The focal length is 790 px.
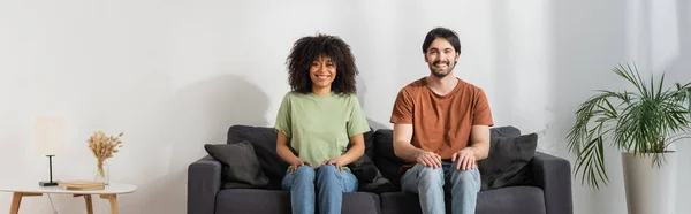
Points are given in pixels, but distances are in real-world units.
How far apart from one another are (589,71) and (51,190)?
279 cm

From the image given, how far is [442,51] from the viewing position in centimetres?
351

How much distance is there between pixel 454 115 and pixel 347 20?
0.97m

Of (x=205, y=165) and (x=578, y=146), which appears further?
(x=578, y=146)

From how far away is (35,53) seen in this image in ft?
14.0

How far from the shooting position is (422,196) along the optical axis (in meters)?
3.18

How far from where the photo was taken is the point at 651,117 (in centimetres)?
379

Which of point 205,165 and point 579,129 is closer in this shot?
point 205,165

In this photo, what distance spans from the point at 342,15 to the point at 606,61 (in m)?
1.44

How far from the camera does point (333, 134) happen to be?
12.1ft

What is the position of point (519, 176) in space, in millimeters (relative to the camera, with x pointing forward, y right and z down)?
(3568, 784, 313)

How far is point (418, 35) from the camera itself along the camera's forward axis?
167 inches

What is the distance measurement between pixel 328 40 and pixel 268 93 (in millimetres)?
641

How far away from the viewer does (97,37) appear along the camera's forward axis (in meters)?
4.26

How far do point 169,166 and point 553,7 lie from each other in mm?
2239

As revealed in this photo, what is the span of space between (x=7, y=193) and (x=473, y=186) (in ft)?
8.61

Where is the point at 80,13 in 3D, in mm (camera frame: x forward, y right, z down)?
(4250, -1421, -503)

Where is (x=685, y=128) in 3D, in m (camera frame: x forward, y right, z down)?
(4.30, 1.85, 0.12)

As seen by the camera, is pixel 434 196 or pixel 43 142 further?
pixel 43 142

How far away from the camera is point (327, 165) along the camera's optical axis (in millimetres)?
3379

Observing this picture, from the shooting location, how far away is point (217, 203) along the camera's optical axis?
3.38m
